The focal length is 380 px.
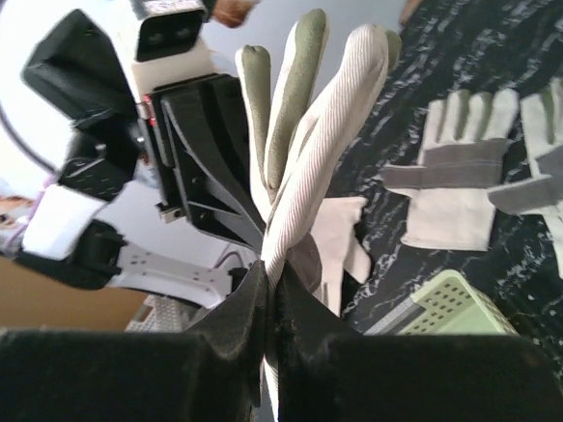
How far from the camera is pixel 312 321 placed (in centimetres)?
8.4

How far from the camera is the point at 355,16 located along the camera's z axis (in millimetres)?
829

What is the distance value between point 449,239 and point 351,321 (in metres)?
0.205

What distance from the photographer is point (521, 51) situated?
559mm

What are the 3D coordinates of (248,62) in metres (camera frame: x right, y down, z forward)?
(-0.014, -0.063, 0.162)

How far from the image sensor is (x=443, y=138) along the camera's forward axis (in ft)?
1.971

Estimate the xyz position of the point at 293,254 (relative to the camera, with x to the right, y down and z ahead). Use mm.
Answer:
(4, 15, 130)

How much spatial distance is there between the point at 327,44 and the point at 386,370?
900 mm

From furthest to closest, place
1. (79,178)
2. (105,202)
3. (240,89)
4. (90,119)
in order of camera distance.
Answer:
(105,202), (79,178), (90,119), (240,89)

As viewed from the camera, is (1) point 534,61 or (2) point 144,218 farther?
(2) point 144,218

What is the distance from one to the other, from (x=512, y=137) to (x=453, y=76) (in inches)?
7.02

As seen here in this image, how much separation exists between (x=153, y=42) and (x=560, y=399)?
0.801 ft

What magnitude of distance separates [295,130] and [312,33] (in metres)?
0.044

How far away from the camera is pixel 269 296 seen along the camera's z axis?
0.102 metres

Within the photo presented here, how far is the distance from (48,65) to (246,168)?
0.161 meters

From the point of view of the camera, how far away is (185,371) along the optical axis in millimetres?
31

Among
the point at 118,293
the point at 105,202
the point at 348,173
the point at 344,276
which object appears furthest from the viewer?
the point at 118,293

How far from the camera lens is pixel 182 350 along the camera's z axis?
0.105ft

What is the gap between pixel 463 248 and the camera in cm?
51.4

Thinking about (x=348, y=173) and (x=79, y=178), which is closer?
(x=79, y=178)

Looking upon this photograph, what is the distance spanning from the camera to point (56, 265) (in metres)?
0.499

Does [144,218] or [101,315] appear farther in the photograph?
[101,315]

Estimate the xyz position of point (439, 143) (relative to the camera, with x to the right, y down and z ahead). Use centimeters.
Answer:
(25.3, -10.8, 60.4)
